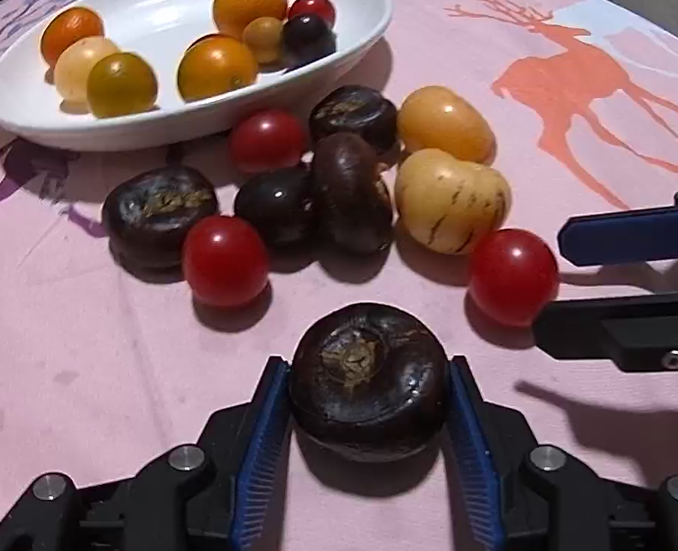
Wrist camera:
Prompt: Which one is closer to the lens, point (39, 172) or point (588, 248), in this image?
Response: point (588, 248)

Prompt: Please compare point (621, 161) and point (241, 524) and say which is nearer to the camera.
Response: point (241, 524)

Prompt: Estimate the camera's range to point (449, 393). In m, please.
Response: 0.110 m

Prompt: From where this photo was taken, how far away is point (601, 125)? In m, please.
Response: 0.221 m

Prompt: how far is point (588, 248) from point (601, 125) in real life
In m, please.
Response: 0.125 m

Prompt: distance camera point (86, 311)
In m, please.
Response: 0.152 m

